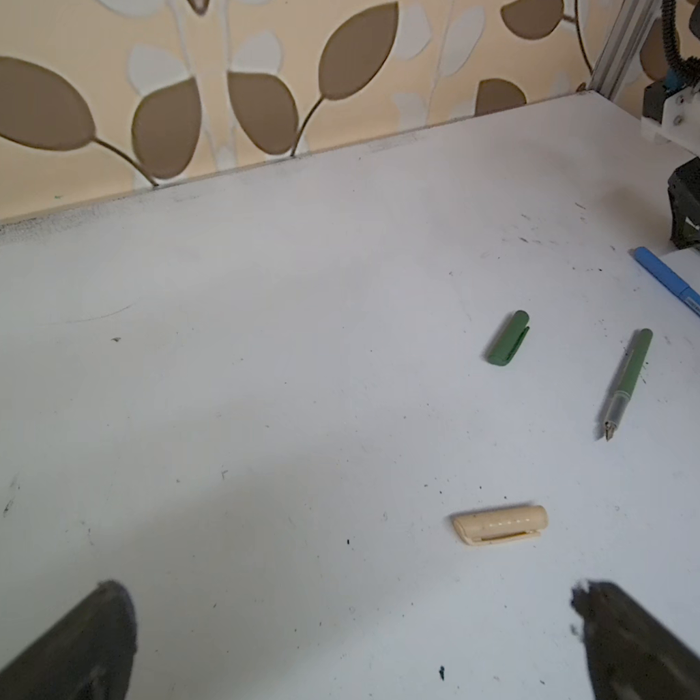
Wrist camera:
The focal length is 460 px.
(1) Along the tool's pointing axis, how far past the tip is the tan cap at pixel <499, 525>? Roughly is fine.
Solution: 14 centimeters.
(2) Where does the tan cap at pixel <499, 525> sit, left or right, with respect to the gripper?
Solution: Right.
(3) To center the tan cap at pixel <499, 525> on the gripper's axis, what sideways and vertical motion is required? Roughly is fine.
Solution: Right 9 centimeters, then down 13 centimeters.
